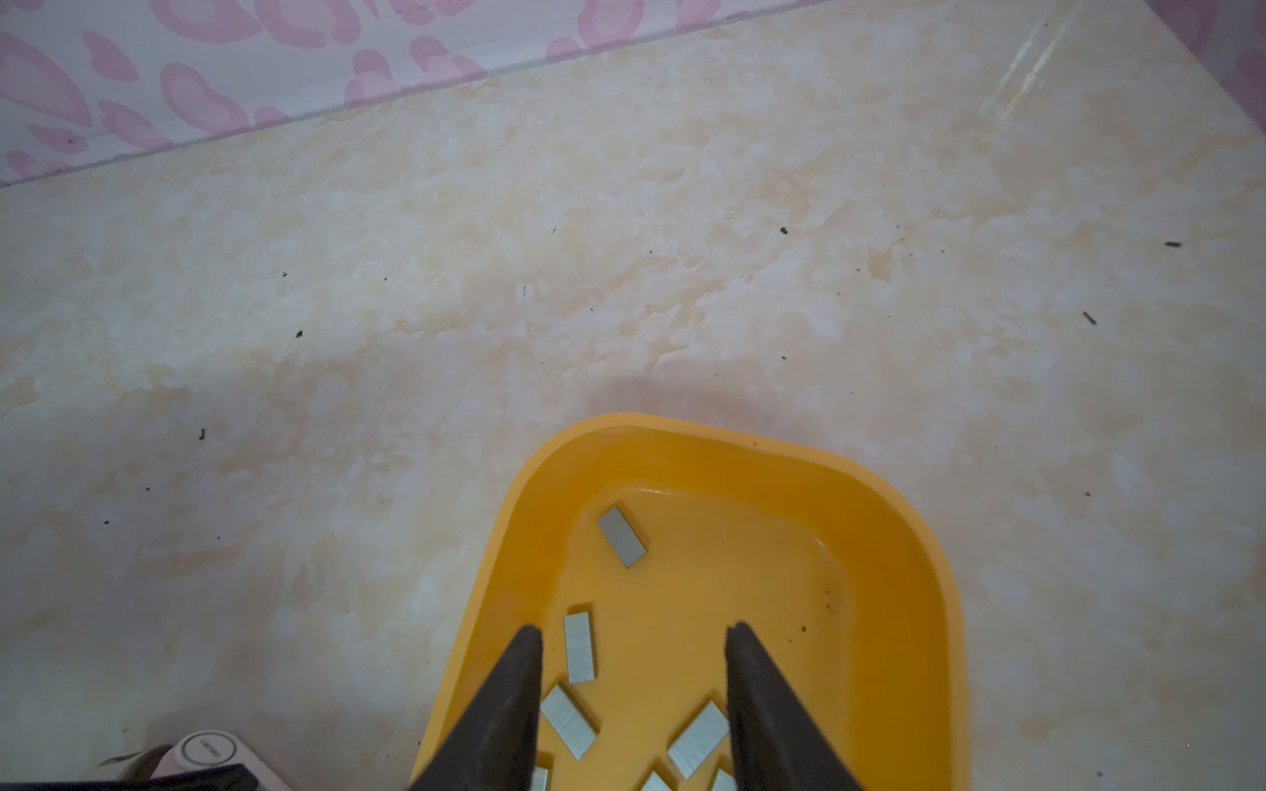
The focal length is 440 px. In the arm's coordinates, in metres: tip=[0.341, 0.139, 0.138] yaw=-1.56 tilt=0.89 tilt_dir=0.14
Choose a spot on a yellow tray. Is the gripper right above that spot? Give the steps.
Yellow tray: pixel (784, 542)
Spot straight below the gripper: (665, 624)
Offset right in the image ≈ 0.058 m
Offset up in the image ≈ 0.033 m
Image right, in the arm's axes = (cos(yaw), sin(yaw)) = (cos(-1.56), sin(-1.56)) = (0.011, -1.000)
Image up, in the arm's axes = (-sin(yaw), cos(yaw)) = (1.000, 0.011)
Move = offset right × image right + offset up × image up = 0.058 × (0.011, -1.000) + 0.033 × (1.000, 0.011) = (0.034, -0.058) m
New position = tip + move = (0.341, 0.139) + (0.034, -0.058) = (0.375, 0.081) m
Distance to move = √(0.034² + (-0.058)²) = 0.067 m
Lined up (within 0.02 m)? 0.067 ≥ 0.02, so no
